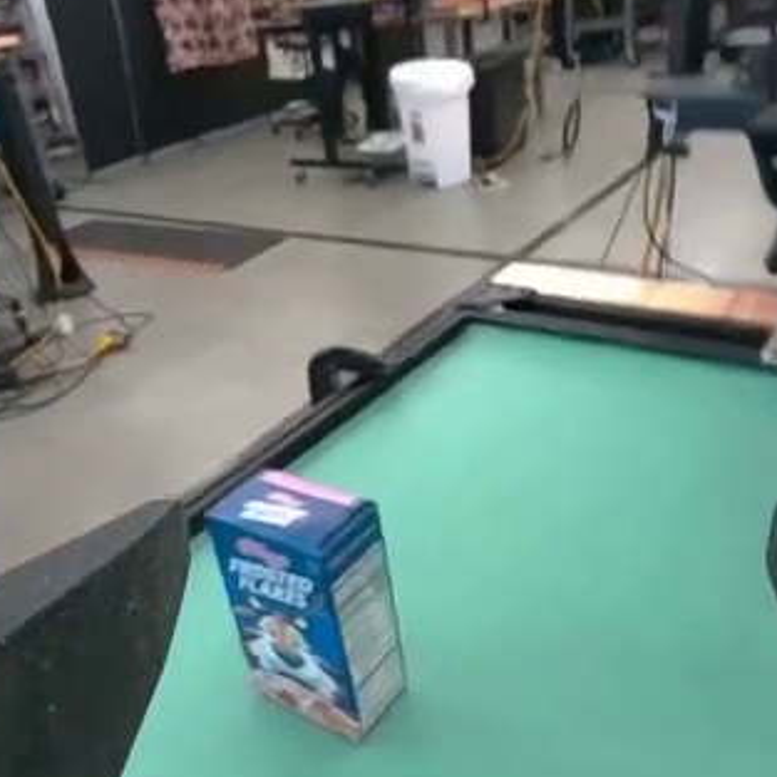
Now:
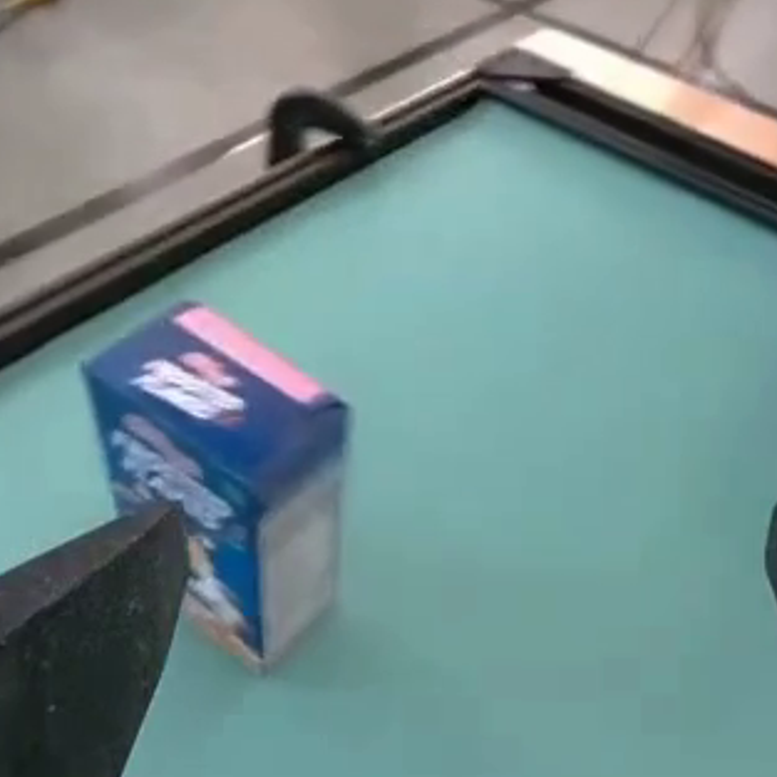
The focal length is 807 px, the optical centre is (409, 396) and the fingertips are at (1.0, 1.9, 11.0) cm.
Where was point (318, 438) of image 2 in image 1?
[362, 525]
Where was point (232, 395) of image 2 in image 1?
[301, 510]
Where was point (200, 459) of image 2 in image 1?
[287, 551]
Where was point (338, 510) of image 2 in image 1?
[391, 593]
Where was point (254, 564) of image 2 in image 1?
[336, 626]
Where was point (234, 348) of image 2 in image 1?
[298, 486]
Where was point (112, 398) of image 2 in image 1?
[227, 531]
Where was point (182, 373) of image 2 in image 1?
[268, 505]
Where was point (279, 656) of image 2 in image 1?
[370, 723]
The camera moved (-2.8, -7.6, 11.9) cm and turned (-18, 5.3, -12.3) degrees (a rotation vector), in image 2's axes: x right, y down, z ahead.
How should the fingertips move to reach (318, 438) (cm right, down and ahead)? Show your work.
Same point in image 1: (362, 525)
Lens distortion: small
Corrected for the turn = (362, 525) rotated by (18, -5.3, 12.3) degrees = (287, 250)
Parallax in y = 250 − 438 = -188 px
Pixels from centre = 250 − 396 = -146 px
Depth = (focal length × move down − pixels from centre × move ahead) ÷ parallax = (807 × (-7.6) − (-146) × 11.9) ÷ (-188) = (-6133.2 − (-1737.4)) ÷ (-188) = -4395.8 ÷ (-188) = 23.4 cm
Right of the camera = (x − centre x) × depth ÷ focal length = (318 − 409) × 23.4 ÷ 807 = -2.6 cm
Down from the camera = (y − centre y) × depth ÷ focal length = (438 − 396) × 23.4 ÷ 807 = 1.2 cm
Offset = (right, down, depth) − fingertips = (-2.6, 1.2, 23.4) − (1.0, 1.9, 11.0) = (-3.6, -0.7, 12.4) cm
Would the fingertips close on that exact spot? no
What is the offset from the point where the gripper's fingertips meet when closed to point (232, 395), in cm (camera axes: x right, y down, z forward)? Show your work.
Same point in image 1: (301, 510)
Lens distortion: small
Corrected for the turn = (301, 510) rotated by (18, -5.3, 12.3) degrees = (228, 221)
Parallax in y = 221 − 395 = -174 px
Pixels from centre = 221 − 396 = -175 px
Depth = (focal length × move down − pixels from centre × move ahead) ÷ parallax = (807 × (-7.6) − (-175) × 11.9) ÷ (-174) = (-6133.2 − (-2082.5)) ÷ (-174) = -4050.7 ÷ (-174) = 23.3 cm
Right of the camera = (x − centre x) × depth ÷ focal length = (232 − 409) × 23.3 ÷ 807 = -5.1 cm
Down from the camera = (y − centre y) × depth ÷ focal length = (395 − 396) × 23.3 ÷ 807 = 0.0 cm
Offset = (right, down, depth) − fingertips = (-5.1, 0.0, 23.3) − (1.0, 1.9, 11.0) = (-6.1, -1.9, 12.3) cm
Would the fingertips close on that exact spot? no
